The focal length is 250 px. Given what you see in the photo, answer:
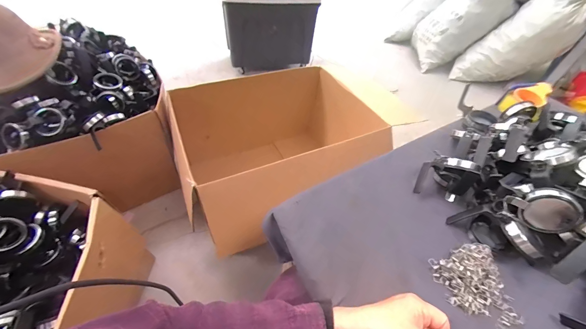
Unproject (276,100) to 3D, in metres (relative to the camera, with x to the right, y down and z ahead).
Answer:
(-0.075, -0.289, 1.125)

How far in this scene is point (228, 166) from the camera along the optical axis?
3.934 ft

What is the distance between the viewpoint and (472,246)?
0.40 m

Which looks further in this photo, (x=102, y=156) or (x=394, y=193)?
(x=102, y=156)

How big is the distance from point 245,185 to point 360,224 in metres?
0.33

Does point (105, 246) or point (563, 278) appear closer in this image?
point (563, 278)

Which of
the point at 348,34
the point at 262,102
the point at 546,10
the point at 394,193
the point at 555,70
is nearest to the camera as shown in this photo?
the point at 394,193

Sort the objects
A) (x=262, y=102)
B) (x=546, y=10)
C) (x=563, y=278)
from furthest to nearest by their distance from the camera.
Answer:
(x=546, y=10)
(x=262, y=102)
(x=563, y=278)

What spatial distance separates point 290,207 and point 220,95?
2.051 ft

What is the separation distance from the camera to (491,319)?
1.166 feet

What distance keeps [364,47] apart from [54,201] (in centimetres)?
221.8

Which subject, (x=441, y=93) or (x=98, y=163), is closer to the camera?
(x=98, y=163)

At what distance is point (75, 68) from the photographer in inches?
28.03

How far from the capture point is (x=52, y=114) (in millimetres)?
643

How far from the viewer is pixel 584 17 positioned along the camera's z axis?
1.37 metres

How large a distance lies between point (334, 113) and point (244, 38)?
2.633ft

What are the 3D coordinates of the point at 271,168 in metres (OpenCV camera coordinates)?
(-0.058, 0.010, 0.673)

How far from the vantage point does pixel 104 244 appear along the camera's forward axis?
0.54 meters

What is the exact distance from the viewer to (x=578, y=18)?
1.34m

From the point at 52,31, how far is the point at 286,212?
926 mm

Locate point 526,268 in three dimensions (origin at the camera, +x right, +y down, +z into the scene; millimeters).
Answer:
(382, 170, 411)

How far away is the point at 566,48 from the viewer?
4.928 feet

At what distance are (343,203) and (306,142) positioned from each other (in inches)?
35.00
